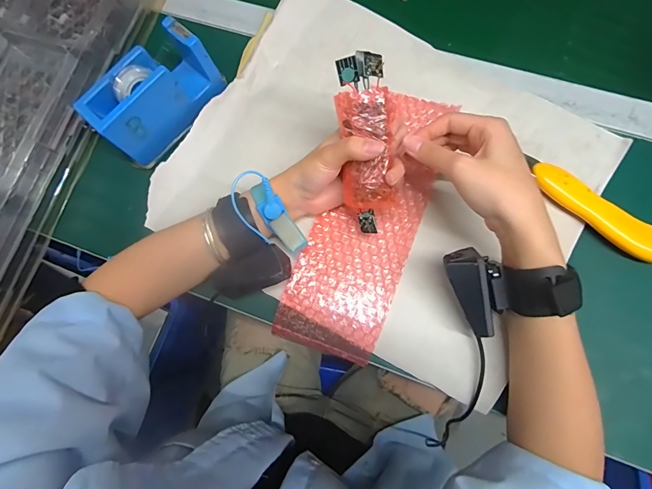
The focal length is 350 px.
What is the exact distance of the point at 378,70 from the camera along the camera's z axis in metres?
0.273

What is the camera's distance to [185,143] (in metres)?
0.384

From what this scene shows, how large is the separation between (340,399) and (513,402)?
1.156ft

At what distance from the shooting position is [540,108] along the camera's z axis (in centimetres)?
36.2

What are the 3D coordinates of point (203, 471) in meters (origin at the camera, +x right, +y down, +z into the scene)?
(-0.097, 0.179, 0.279)

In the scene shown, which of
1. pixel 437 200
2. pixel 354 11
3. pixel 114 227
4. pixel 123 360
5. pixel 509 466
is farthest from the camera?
pixel 114 227

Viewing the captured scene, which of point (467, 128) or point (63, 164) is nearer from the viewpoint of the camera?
point (467, 128)

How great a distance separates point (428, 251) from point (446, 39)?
0.853 ft

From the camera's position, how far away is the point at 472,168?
0.250 metres

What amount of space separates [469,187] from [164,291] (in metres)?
0.275

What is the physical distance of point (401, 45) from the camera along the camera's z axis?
15.12 inches

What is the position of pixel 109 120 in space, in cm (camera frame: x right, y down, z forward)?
(-20.0, -11.4, 32.6)

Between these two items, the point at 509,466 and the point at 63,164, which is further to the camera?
the point at 63,164

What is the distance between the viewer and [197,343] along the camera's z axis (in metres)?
0.994

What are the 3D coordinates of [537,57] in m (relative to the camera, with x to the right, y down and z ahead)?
(0.238, -0.211, 0.398)

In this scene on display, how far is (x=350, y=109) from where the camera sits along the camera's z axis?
27.5 centimetres

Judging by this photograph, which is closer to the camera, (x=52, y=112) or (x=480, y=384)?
(x=480, y=384)

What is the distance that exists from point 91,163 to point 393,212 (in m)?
0.349

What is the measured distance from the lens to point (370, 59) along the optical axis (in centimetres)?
27.1

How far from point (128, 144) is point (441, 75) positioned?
1.087 feet

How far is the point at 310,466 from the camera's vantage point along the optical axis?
33.0cm

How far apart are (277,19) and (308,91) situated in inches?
3.26

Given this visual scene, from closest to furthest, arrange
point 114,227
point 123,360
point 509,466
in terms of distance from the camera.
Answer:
point 509,466
point 123,360
point 114,227
